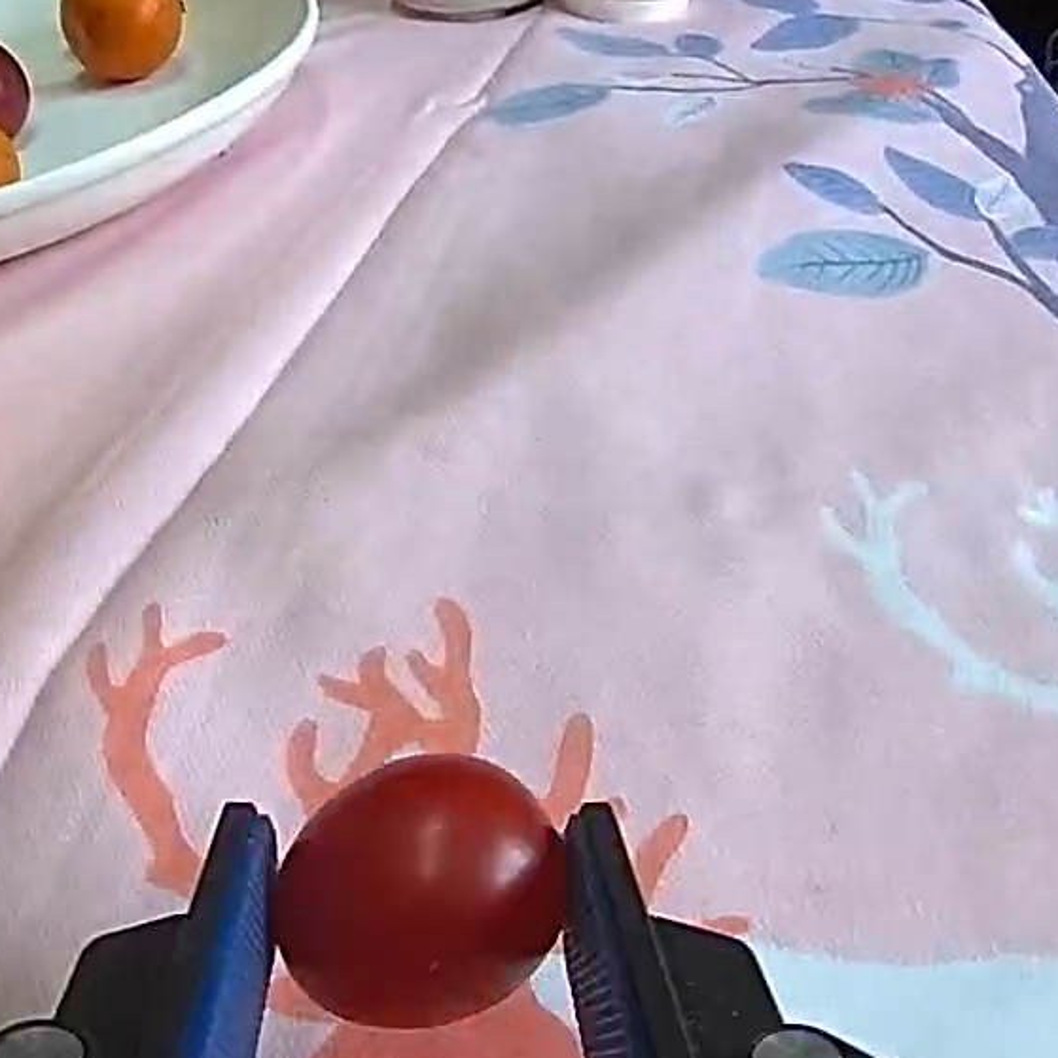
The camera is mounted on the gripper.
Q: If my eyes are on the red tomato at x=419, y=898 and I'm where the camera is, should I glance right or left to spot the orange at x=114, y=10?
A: Left
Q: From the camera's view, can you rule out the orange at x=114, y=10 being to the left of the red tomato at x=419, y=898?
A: No
